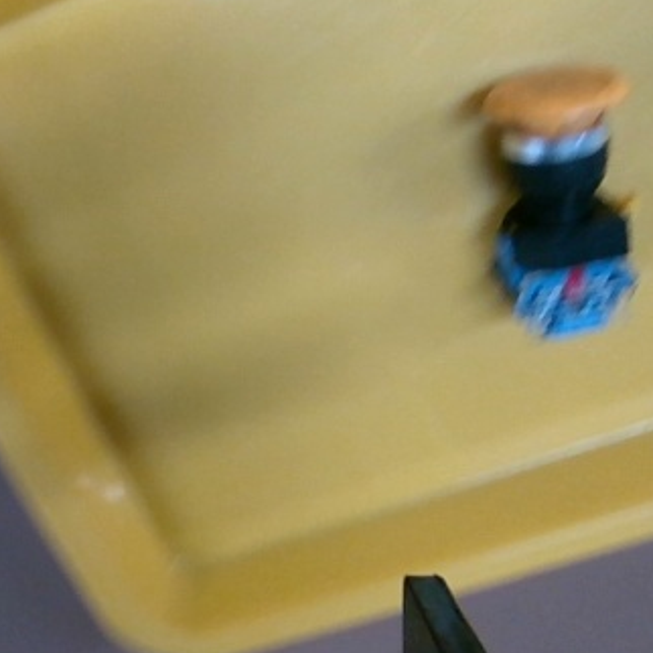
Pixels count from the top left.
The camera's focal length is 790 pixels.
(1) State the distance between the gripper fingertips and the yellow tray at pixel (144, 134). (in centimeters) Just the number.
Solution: 14
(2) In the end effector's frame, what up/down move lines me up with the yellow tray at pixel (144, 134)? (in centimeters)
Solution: up: 10
